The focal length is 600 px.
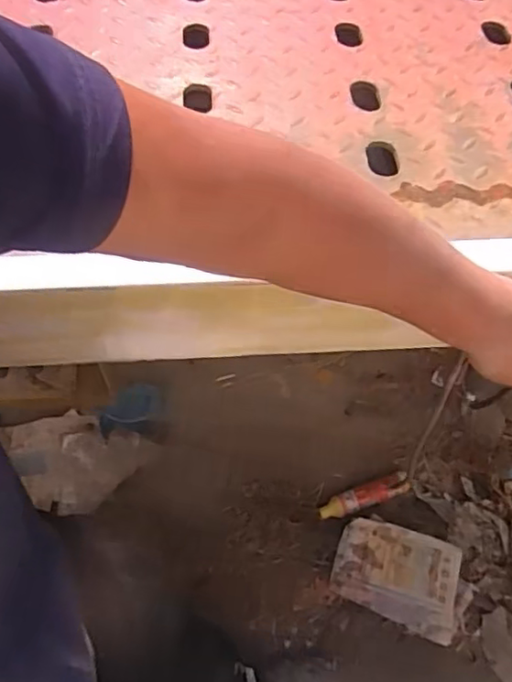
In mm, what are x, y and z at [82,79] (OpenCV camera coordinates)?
(-77, -116, 261)

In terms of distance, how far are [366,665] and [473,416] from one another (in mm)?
654

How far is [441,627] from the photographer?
127.1cm

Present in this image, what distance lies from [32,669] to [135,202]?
25.3 cm

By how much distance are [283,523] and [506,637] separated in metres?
0.532

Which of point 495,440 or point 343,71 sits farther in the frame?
point 495,440

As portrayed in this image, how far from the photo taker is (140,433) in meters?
1.546

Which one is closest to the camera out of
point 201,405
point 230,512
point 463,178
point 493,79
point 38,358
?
point 38,358

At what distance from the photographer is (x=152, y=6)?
0.797 metres

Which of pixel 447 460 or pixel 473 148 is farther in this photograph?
pixel 447 460

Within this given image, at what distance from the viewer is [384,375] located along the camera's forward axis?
170.9 centimetres

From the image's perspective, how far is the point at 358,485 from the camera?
1.477m

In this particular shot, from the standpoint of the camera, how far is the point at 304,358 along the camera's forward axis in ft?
5.768

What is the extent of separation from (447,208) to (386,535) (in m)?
0.960

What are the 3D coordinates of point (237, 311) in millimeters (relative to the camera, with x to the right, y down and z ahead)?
(-16, -26, 521)

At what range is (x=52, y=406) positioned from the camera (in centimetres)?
154.7

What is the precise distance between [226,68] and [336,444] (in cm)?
109.3

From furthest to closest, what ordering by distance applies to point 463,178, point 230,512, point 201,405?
point 201,405, point 230,512, point 463,178

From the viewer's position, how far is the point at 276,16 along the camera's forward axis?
2.586 ft

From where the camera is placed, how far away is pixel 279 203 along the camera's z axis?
13.18 inches

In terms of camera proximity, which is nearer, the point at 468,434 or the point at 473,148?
the point at 473,148

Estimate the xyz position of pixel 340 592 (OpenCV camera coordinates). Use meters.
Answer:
(0.187, 0.557, 1.341)

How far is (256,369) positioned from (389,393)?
39.5 cm
